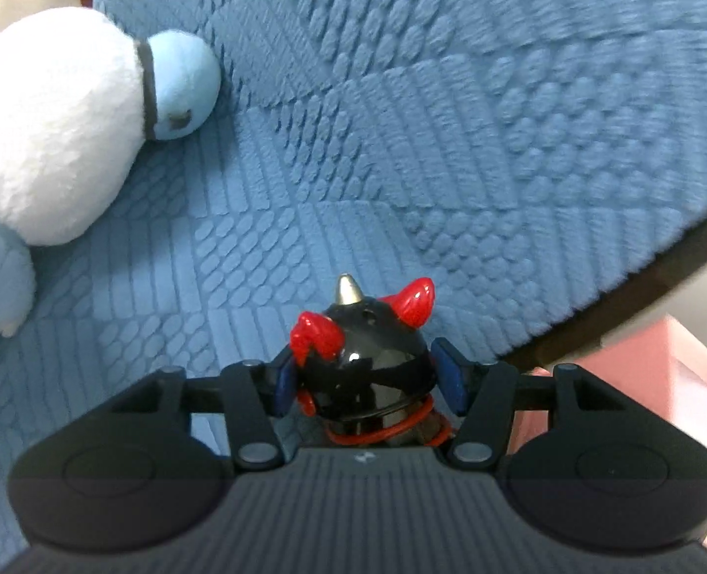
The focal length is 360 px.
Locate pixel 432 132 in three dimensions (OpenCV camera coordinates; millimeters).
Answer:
(32, -63, 144)

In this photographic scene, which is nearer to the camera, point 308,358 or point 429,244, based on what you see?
point 308,358

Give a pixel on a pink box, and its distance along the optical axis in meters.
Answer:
(657, 374), 0.093 meters

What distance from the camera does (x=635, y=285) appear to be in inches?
4.84

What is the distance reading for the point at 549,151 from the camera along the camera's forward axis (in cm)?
11.8

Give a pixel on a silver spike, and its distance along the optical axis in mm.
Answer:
(348,292), 132 mm

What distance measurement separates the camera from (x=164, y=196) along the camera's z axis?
175 mm

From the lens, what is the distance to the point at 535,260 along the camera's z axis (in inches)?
5.94

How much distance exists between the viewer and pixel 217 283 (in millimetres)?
168

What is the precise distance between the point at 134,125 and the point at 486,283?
18.5 centimetres

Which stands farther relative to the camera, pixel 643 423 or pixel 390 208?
pixel 390 208

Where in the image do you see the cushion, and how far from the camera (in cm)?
(410, 127), 14.8 cm

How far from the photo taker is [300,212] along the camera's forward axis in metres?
0.186

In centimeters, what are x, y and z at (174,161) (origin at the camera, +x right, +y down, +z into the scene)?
(-9.8, -6.7, 18.0)

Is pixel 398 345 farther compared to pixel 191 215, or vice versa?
pixel 191 215

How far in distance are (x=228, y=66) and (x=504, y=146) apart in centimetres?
15.0

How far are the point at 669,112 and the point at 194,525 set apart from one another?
16.0 centimetres

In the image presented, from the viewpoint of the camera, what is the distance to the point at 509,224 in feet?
0.487

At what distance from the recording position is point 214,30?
15.9cm

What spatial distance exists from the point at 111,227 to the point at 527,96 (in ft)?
0.647
